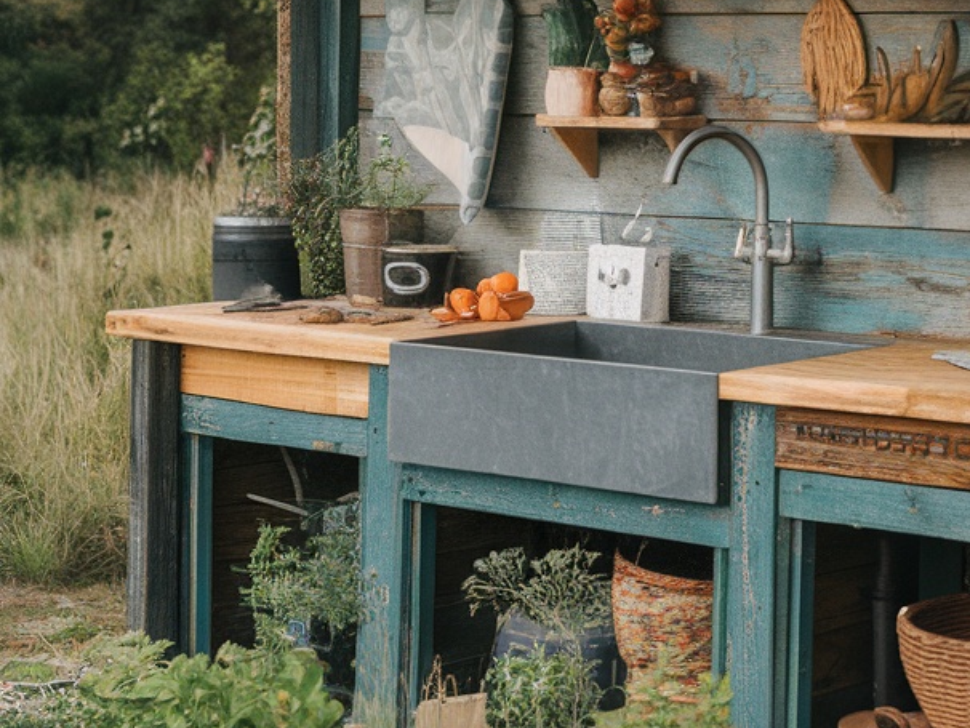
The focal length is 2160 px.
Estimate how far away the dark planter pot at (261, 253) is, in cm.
603.9
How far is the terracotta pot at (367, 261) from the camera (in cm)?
586.7
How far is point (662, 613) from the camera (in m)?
4.96
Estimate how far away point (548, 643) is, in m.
5.19
